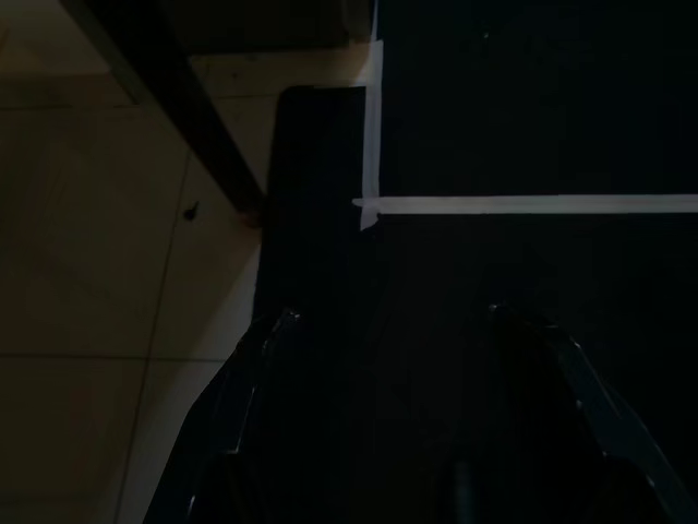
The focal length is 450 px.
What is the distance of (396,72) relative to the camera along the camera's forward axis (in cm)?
87.8

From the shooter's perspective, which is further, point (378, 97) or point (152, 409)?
point (378, 97)

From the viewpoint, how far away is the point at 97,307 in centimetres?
77.8

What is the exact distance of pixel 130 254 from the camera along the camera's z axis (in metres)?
0.801

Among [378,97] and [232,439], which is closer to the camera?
[232,439]

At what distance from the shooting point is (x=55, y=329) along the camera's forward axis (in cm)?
77.7

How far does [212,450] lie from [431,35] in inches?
39.20

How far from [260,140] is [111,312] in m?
0.410

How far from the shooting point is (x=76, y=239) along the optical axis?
826 mm

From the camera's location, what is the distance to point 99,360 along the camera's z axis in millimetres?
746

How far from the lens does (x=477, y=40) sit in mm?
893

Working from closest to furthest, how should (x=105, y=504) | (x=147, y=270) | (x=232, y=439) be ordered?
(x=232, y=439) < (x=105, y=504) < (x=147, y=270)

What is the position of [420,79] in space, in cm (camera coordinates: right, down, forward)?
(12.8, -35.8, 86.6)

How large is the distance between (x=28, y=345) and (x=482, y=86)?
0.952 m

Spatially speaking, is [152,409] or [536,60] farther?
[536,60]

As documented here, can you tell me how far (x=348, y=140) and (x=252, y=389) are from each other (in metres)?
0.790

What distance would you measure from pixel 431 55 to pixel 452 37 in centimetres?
6.4

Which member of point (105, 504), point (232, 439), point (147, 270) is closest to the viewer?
point (232, 439)

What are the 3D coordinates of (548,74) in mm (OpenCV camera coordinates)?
(371, -360, 850)

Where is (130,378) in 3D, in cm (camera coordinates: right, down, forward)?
(-37.1, 19.2, 72.9)

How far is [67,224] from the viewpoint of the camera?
0.839 metres

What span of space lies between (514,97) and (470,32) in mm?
185

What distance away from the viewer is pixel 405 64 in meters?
0.885
